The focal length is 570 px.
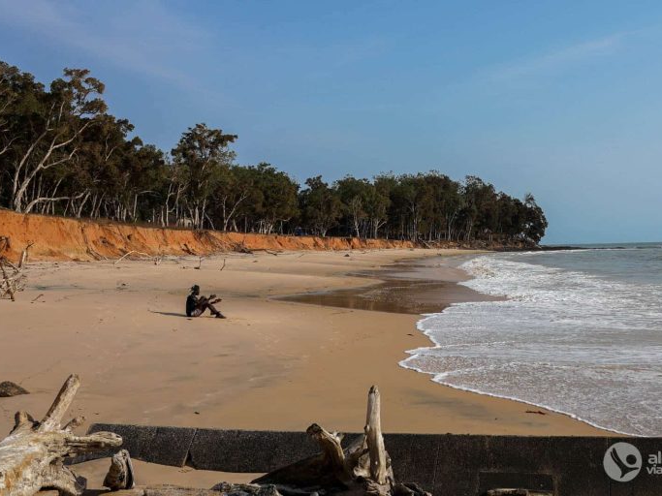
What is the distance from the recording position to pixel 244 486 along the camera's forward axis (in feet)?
9.10

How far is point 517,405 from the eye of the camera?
6.19 m

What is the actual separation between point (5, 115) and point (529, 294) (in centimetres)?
2991

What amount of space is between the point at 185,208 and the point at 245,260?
36487 millimetres

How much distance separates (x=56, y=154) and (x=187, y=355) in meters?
34.7

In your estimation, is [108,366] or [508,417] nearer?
[508,417]

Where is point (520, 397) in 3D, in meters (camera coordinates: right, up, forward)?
(2.18, -1.72, 6.48)

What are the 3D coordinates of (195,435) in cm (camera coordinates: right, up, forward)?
(-95, -131, 394)

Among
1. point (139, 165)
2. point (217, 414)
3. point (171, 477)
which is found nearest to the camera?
point (171, 477)

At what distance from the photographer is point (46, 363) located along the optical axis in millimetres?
7267

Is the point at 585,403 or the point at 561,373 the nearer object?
the point at 585,403

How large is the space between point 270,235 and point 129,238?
25689 millimetres

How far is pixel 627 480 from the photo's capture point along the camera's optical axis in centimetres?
325

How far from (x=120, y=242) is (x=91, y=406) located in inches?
1209

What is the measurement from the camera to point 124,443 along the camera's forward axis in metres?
3.94

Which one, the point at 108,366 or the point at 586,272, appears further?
the point at 586,272

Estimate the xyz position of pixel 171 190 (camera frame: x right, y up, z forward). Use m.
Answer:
(-15.62, 5.63, 55.26)

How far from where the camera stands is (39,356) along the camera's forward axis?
7.58m

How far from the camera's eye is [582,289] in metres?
21.1

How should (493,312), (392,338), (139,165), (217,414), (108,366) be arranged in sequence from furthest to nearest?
(139,165) → (493,312) → (392,338) → (108,366) → (217,414)

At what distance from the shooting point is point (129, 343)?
29.1 ft

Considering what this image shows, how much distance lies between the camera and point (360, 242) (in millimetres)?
79865

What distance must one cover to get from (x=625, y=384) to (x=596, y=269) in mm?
32588
